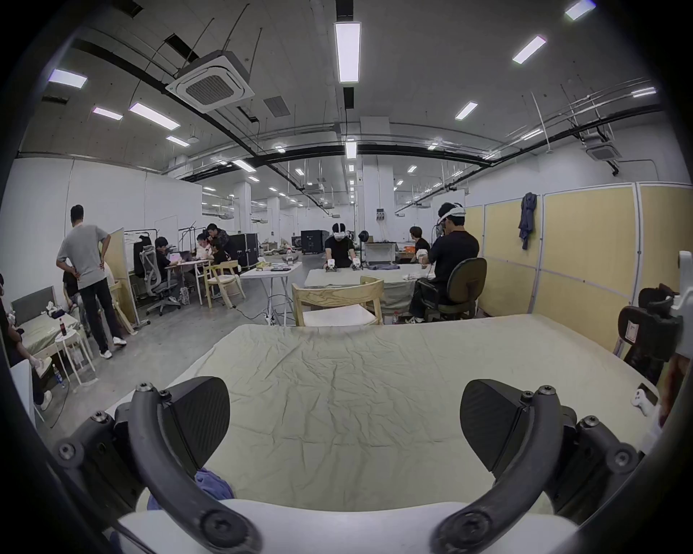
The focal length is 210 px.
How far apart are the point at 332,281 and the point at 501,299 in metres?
1.89

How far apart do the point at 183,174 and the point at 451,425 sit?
30.551 feet

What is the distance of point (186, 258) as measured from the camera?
2971 mm

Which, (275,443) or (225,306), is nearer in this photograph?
(275,443)

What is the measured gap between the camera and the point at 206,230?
3348 mm

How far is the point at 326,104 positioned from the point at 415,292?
20.615 feet

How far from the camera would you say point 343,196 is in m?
7.90

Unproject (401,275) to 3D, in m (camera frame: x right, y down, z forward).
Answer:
(0.633, -0.025, 2.328)

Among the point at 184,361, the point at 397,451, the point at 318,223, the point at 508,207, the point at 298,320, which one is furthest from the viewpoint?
the point at 318,223

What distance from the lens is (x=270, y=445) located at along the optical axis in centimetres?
38.0

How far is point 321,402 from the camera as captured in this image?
0.55 meters

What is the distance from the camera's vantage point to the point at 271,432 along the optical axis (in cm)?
42.6

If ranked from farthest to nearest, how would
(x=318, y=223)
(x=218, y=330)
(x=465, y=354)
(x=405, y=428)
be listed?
(x=318, y=223)
(x=218, y=330)
(x=465, y=354)
(x=405, y=428)

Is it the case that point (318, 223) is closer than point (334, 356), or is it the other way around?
point (334, 356)

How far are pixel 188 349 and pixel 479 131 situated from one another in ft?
33.13

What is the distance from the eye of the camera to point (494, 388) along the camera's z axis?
6.9cm

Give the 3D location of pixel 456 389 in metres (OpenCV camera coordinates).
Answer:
(0.361, 0.368, 0.551)

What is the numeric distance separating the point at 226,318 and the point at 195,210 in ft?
15.64

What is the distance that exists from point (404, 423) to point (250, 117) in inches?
313.34

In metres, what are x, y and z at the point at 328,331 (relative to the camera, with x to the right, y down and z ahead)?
(-0.093, 0.279, 1.038)

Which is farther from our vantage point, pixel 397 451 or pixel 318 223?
pixel 318 223

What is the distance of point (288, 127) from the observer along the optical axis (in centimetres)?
594.8

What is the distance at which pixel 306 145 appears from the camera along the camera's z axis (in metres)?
5.57
